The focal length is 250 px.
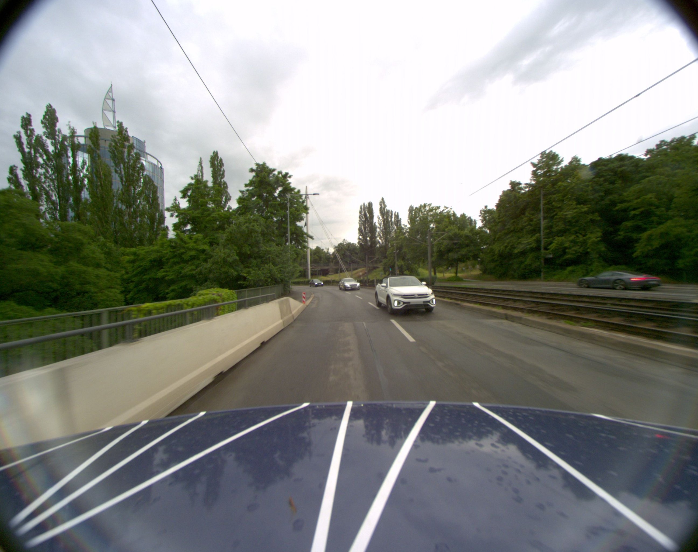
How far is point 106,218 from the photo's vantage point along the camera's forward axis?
37487 millimetres

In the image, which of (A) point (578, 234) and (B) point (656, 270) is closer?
(B) point (656, 270)

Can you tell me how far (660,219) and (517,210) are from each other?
1246 centimetres

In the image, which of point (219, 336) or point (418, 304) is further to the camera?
point (418, 304)

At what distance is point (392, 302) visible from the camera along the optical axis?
10.3 meters

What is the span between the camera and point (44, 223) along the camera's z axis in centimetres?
1245

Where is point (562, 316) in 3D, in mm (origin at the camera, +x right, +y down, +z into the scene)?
(7450, 1332, 8621)

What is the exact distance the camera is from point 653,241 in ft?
62.4

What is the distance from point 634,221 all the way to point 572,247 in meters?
4.67

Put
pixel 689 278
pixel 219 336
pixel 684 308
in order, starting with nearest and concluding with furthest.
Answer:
1. pixel 219 336
2. pixel 684 308
3. pixel 689 278

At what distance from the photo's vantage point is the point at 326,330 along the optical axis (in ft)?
26.2

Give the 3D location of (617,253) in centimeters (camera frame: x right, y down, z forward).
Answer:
(2866, -272, 2627)

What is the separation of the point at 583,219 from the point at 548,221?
2898mm

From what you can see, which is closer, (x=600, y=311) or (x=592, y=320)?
(x=592, y=320)

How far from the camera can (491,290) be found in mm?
19243

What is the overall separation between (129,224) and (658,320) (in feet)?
184

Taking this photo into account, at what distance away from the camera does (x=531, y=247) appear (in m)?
28.6

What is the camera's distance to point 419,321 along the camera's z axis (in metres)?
8.60

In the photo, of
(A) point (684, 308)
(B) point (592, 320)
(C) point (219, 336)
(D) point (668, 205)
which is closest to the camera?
(C) point (219, 336)

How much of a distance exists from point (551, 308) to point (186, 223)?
30407mm

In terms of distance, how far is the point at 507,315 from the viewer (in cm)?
862

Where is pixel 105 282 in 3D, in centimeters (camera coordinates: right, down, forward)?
(-1436, 20, 1439)

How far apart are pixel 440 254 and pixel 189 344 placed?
149 ft
